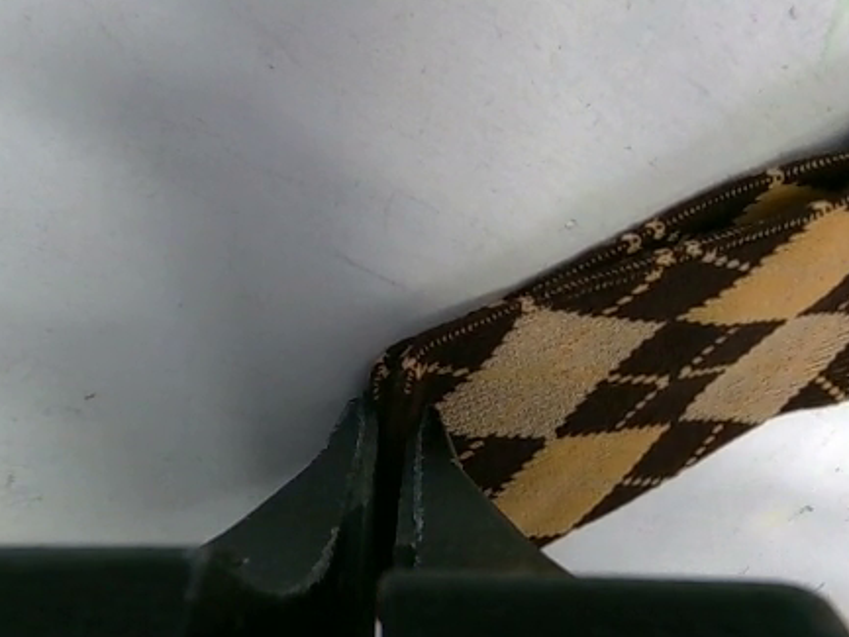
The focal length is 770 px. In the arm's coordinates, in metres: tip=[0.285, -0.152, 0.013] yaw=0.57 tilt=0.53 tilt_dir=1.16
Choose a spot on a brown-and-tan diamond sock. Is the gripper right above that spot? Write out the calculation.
Brown-and-tan diamond sock: pixel (795, 289)
Spot straight below the gripper: (389, 400)
Error right in the image ~ 0.092 m
Error up in the image ~ 0.011 m
Image right, in the arm's axes = (cos(yaw), sin(yaw)) = (cos(0.57), sin(0.57)) = (0.842, 0.540)
Image up, in the arm's axes = (-sin(yaw), cos(yaw)) = (-0.540, 0.842)
Move = error right * image right + error up * image up = 0.092 * (0.842, 0.540) + 0.011 * (-0.540, 0.842) = (0.072, 0.059) m
Goal = tip + move = (0.285, -0.152) + (0.072, 0.059) = (0.357, -0.093) m
Distance to move = sqrt(0.072**2 + 0.059**2) = 0.093 m
Lined up (within 0.02 m)? 0.093 >= 0.02, so no
